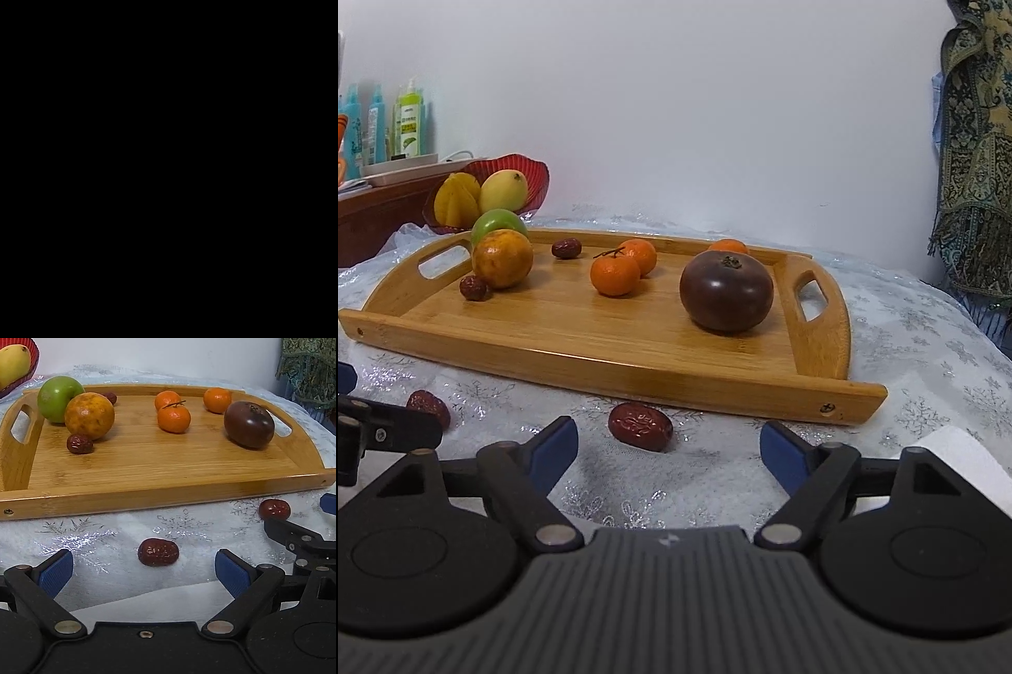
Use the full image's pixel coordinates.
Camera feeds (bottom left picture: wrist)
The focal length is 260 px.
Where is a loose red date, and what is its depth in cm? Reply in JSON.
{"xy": [158, 552], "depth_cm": 17.2}
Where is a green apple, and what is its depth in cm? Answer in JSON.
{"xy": [58, 399], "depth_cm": 26.8}
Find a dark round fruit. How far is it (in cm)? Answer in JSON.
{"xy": [248, 424], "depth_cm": 27.2}
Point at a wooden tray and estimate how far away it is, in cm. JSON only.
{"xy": [147, 499], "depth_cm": 20.4}
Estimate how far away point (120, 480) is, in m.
0.227
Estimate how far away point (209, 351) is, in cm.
66.0
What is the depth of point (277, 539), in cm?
17.7
